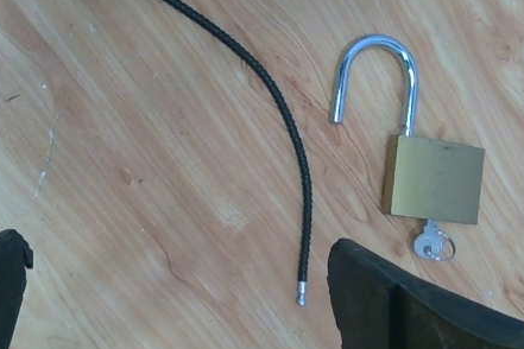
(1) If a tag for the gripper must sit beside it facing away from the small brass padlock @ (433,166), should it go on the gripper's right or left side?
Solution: Left.
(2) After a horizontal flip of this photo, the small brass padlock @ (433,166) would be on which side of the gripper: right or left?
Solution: Left.
